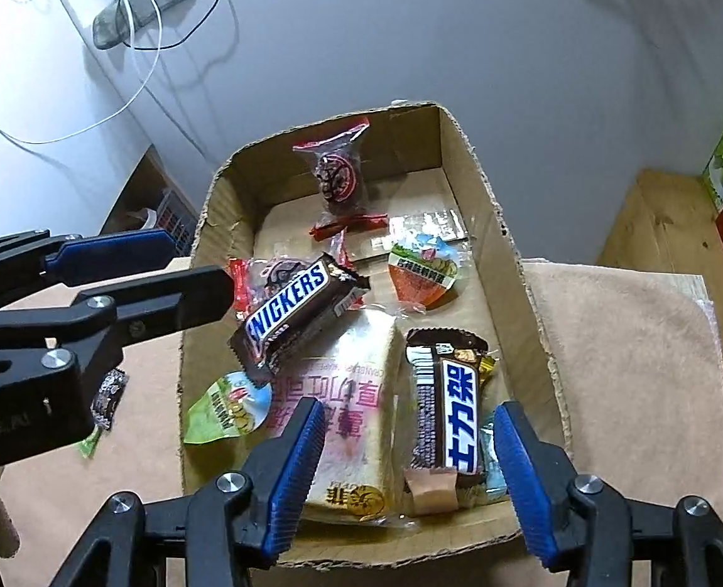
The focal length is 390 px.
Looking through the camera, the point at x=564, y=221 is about 72 centimetres away.
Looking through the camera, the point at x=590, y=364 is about 19 centimetres away.
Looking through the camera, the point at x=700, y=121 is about 41 centimetres away.
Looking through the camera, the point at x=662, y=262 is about 47 centimetres away.
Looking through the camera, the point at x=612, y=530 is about 5 centimetres away.
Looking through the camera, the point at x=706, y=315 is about 18 centimetres away.
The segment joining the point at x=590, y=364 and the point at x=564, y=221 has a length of 63 centimetres.
